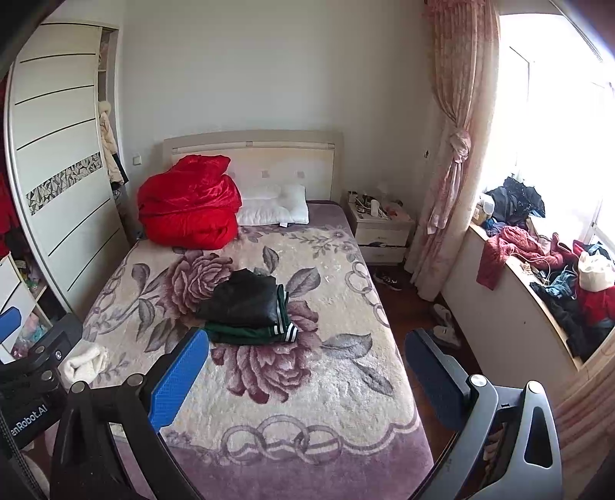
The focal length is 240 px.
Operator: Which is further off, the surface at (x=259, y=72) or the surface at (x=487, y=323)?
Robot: the surface at (x=259, y=72)
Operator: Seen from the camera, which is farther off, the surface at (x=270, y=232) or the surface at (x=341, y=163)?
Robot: the surface at (x=341, y=163)
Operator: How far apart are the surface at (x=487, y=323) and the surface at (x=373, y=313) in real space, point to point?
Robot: 62.8cm
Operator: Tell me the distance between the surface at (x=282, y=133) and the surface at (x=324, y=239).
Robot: 68.1cm
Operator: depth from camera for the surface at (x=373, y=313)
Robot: 74.1cm
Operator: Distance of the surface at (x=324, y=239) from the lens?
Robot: 109.9cm
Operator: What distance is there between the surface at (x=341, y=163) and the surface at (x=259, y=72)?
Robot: 78.1cm
